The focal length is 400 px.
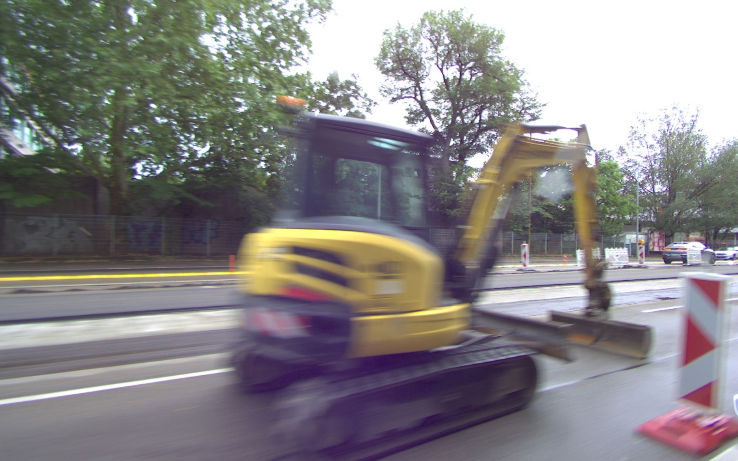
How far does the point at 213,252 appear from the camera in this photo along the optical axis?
85.2 ft

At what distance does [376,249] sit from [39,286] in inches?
424

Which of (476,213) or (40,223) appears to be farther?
(40,223)

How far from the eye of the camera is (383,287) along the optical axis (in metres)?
2.92

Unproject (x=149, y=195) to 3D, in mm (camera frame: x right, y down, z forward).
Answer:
(-13304, -2068, 24203)

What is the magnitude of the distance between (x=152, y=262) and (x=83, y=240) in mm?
7203

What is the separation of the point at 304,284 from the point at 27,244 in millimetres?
27862

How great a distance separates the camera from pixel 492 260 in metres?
4.26

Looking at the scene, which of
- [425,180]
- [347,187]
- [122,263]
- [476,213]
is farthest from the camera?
[122,263]

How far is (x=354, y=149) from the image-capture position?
357cm

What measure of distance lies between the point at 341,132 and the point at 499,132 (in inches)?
79.3

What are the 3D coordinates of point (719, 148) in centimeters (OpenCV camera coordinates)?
(4431, -998, 5107)

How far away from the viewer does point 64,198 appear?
24.0 m

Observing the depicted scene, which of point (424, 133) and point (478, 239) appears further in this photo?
point (478, 239)

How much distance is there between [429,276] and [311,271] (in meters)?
0.92

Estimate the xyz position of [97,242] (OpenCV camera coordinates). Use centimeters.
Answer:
(-1652, 70, 2422)

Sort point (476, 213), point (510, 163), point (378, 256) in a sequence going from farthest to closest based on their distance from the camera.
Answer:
point (510, 163)
point (476, 213)
point (378, 256)

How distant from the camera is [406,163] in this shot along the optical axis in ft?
11.9

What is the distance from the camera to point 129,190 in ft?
77.2

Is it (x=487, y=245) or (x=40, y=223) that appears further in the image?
(x=40, y=223)

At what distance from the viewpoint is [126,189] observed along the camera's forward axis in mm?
23418

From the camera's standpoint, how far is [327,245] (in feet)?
9.36

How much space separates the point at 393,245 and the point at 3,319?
23.4 ft
